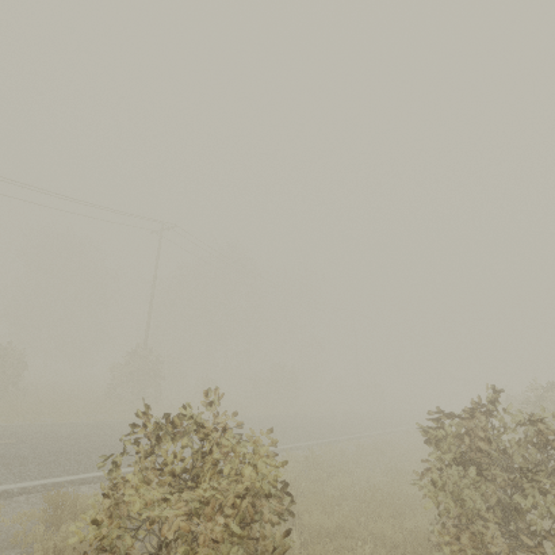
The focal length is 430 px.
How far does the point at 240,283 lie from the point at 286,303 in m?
13.8

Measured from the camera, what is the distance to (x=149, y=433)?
569 cm

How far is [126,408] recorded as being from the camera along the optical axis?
79.5ft

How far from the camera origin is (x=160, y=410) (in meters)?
25.5

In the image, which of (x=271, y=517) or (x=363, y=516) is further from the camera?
(x=363, y=516)

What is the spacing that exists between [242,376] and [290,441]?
29.7m

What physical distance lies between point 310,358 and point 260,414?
32426mm

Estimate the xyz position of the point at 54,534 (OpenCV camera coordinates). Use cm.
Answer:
(-372, 419, 747)

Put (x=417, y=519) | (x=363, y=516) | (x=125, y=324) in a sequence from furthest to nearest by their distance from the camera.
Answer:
(x=125, y=324), (x=363, y=516), (x=417, y=519)

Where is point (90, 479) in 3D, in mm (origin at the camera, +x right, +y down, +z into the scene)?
(-4412, 4643, 10400)

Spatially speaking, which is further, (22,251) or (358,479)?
(22,251)

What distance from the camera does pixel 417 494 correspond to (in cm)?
1187

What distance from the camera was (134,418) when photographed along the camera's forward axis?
21.5 metres

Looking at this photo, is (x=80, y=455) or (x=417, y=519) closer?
(x=417, y=519)

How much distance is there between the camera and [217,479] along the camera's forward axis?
16.0 ft

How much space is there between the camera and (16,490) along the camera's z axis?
8.99 m

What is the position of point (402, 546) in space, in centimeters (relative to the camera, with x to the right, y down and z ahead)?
(208, 455, 832)

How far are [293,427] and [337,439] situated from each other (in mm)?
2589

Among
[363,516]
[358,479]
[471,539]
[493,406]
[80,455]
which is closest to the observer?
[471,539]
